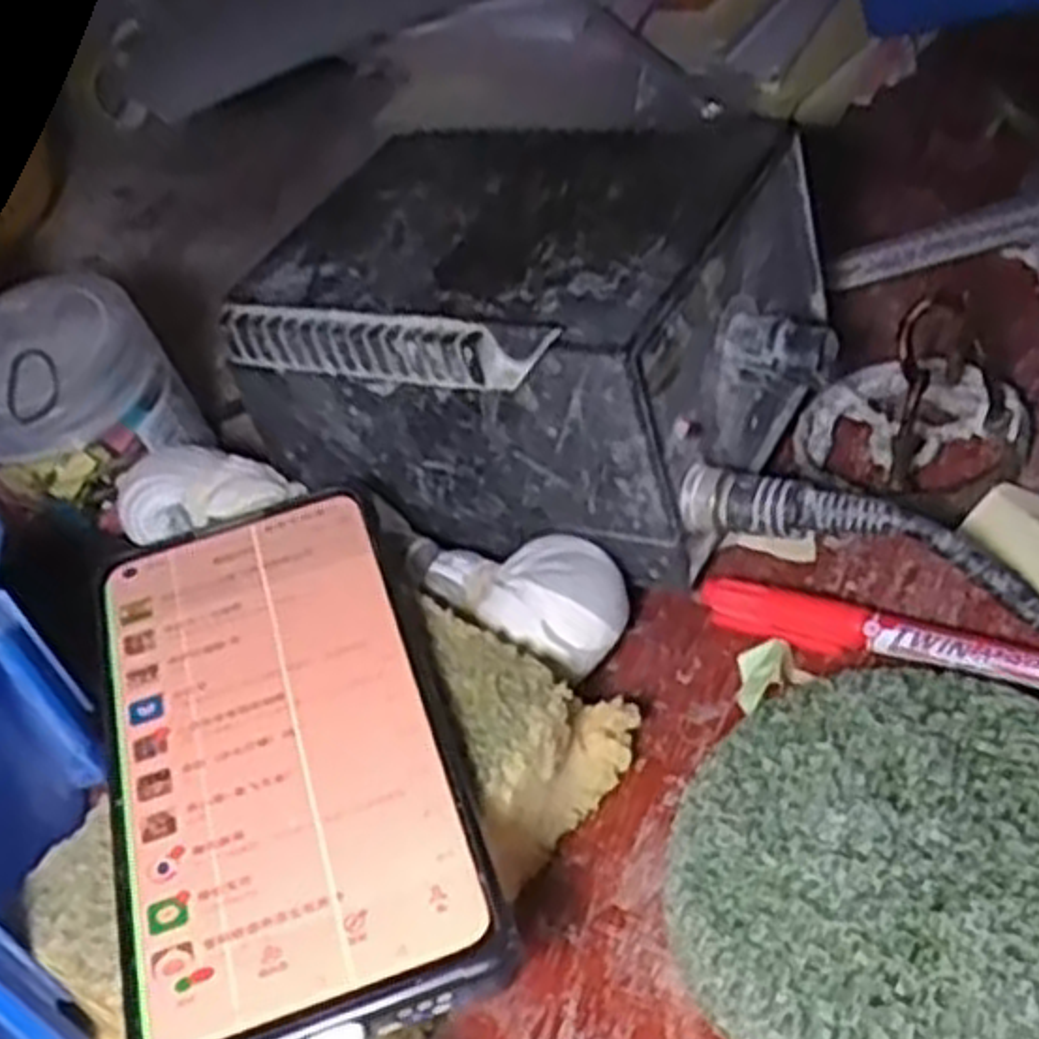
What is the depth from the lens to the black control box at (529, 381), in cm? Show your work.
Edge pixels: (223, 346), (839, 346)
Physical size across the view: about 18.1 cm
Apparent size = 839 - 223 = 616 px
Focal length: about 1260 px
Distance = focal length * physical size / apparent size = 1260 * 18.1 / 616 = 37.0 cm
